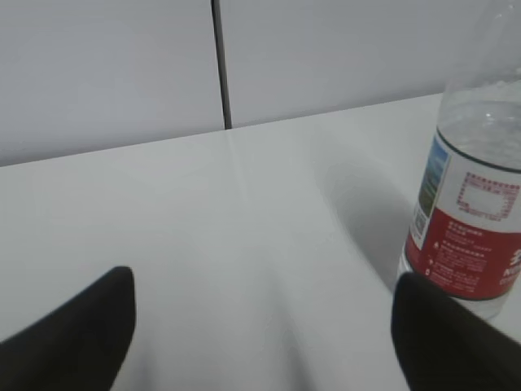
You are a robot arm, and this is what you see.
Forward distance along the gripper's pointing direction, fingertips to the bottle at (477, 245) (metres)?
Around 0.075 metres
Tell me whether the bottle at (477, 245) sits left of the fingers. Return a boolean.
False
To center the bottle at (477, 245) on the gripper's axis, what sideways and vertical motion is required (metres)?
0.105 metres right, then 0.029 metres down
